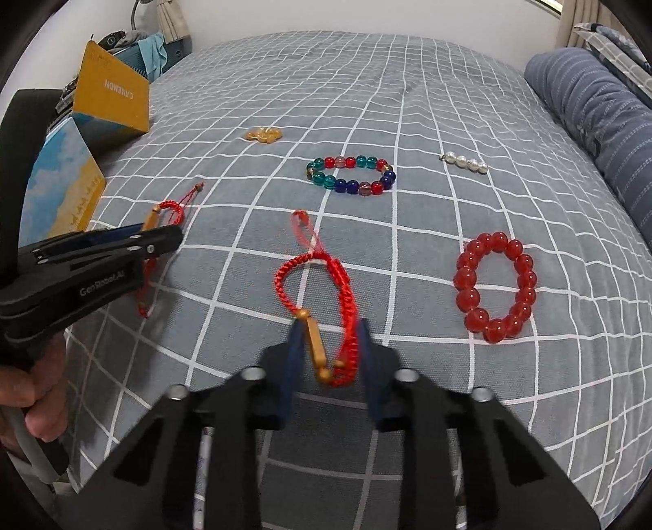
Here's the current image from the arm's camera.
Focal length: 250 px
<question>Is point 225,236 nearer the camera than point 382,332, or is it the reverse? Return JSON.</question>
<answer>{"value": "point 382,332"}</answer>
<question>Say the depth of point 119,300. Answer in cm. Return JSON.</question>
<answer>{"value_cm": 13.4}</answer>
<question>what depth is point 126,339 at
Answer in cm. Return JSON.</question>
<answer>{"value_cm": 11.9}</answer>
